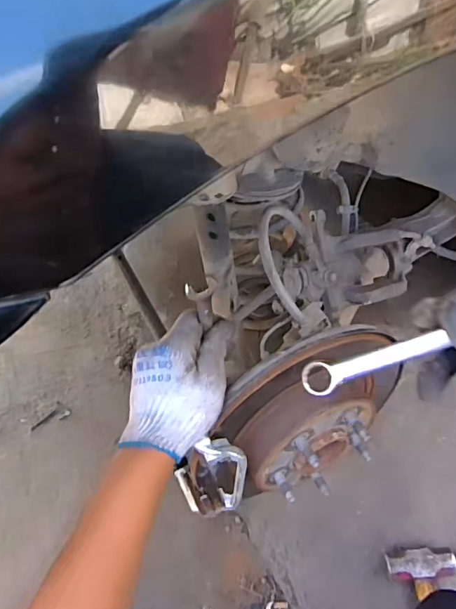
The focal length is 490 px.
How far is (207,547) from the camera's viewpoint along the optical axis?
1.008 m

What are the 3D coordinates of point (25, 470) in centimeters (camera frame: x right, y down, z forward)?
(-46.6, 38.1, 117.2)

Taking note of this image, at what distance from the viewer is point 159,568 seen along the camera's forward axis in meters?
0.991

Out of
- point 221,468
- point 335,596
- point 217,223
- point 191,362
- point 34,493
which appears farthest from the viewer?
point 34,493

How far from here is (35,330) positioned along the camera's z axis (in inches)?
58.26

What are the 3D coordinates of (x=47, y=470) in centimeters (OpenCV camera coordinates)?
(-42.1, 38.5, 118.6)

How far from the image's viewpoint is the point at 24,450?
1.188 m

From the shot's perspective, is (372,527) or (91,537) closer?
(91,537)

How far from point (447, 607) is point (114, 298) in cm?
114.5

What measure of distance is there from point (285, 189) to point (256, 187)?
0.135 feet

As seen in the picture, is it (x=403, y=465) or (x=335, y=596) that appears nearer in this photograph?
(x=335, y=596)

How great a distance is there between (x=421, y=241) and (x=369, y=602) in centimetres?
63.8

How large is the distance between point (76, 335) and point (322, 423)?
102.8 cm

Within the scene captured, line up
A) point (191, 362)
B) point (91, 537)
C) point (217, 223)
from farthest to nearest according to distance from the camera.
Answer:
point (217, 223) → point (191, 362) → point (91, 537)

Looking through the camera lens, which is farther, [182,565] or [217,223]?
[182,565]

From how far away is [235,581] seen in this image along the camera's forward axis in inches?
38.42

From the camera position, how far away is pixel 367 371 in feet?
1.205

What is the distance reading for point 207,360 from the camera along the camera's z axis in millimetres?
493

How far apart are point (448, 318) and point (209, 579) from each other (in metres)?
0.857

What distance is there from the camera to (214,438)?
0.539 m

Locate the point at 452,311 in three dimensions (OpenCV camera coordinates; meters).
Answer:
(0.150, 0.004, 0.321)

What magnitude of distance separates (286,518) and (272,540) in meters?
0.053

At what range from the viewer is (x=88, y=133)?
32.6 centimetres
